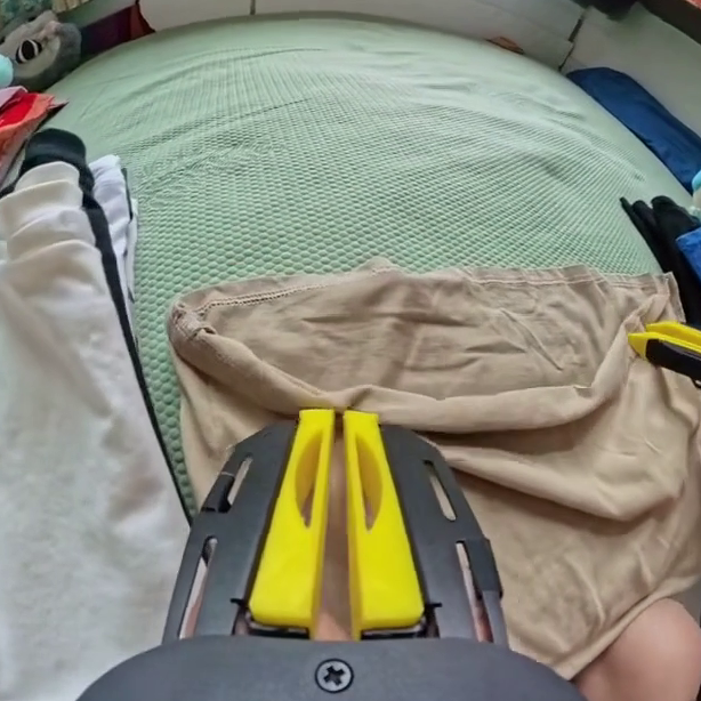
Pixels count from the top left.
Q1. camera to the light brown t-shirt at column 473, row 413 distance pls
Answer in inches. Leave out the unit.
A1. 7.5

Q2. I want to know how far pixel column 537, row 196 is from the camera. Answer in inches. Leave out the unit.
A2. 13.0

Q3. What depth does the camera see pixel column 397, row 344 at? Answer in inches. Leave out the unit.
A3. 7.9

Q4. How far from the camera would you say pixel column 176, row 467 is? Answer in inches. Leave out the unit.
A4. 6.1

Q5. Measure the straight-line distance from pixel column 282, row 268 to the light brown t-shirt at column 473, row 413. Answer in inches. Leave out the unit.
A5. 6.3

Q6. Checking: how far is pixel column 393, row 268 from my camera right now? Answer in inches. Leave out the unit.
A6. 8.4

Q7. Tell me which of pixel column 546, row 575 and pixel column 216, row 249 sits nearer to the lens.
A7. pixel column 546, row 575

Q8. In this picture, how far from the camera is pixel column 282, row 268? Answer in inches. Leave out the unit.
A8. 8.9

